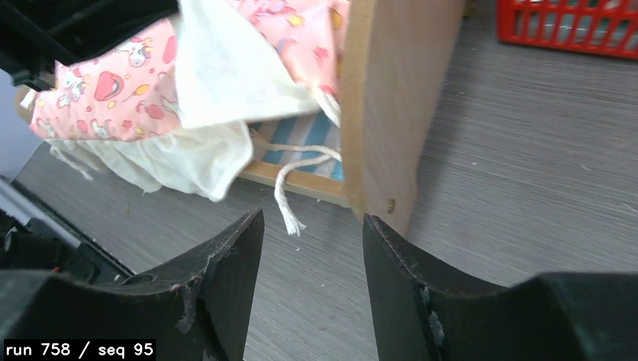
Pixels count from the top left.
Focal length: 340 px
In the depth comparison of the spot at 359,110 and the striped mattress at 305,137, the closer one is the spot at 359,110.
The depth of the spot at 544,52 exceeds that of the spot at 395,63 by 18cm.
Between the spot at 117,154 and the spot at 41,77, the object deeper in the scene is the spot at 117,154.
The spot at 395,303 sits 9cm from the camera.
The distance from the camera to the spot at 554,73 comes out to 36cm.
